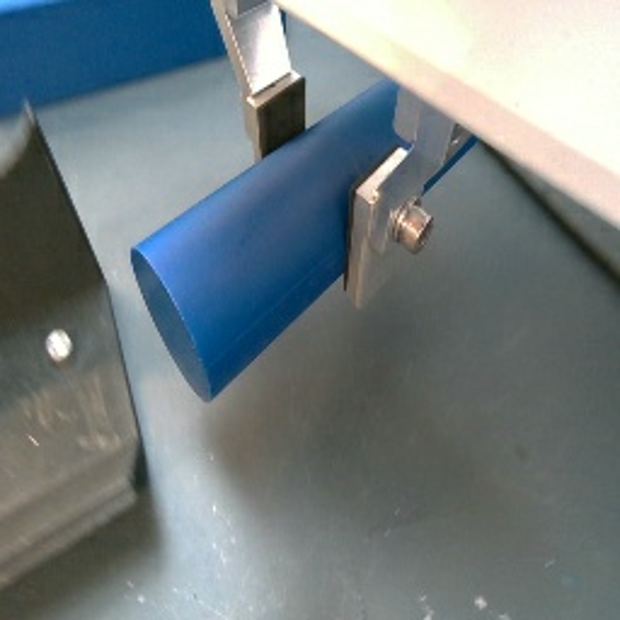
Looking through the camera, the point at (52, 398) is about 159 mm away.
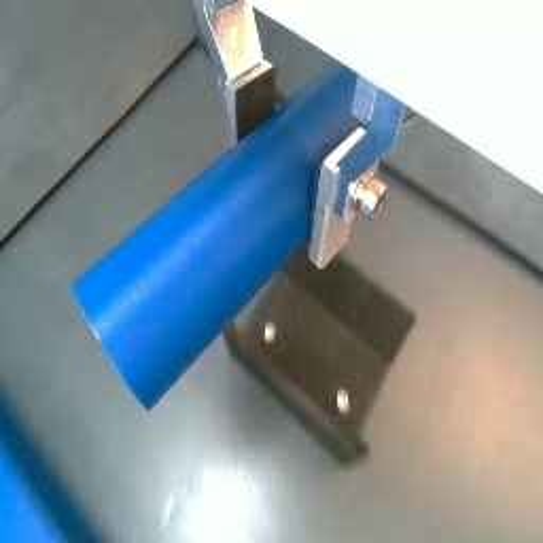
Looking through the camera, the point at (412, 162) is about 349 mm away.
